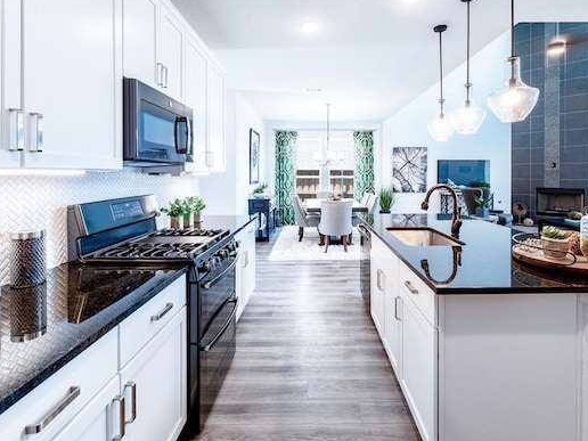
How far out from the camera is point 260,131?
9240 mm

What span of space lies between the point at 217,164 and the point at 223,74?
0.92m

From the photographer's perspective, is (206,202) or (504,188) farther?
(504,188)

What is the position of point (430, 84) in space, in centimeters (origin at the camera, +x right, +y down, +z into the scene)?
(190, -189, 556)

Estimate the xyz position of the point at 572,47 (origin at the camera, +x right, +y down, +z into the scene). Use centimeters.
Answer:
(494, -307, 692)

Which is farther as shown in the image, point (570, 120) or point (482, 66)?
point (482, 66)

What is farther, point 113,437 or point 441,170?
point 441,170

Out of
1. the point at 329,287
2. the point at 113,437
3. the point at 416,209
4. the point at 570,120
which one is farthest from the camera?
the point at 416,209

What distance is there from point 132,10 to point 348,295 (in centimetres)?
322

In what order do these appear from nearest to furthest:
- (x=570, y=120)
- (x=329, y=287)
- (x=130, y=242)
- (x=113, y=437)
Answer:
(x=113, y=437), (x=130, y=242), (x=329, y=287), (x=570, y=120)

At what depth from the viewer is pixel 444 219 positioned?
3741mm

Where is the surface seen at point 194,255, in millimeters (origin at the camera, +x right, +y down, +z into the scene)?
(-462, 165, 1925)

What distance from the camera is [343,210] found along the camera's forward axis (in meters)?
6.62

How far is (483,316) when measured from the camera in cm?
149

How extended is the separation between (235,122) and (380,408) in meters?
4.99

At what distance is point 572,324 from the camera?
1473 mm

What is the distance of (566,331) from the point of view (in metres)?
1.47

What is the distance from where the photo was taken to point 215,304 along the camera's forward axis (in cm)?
226

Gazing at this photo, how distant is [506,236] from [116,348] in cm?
239

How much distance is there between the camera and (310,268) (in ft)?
18.4

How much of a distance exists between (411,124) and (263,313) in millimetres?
7798

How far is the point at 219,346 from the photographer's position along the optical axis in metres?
2.36

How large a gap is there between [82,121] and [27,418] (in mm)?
1070
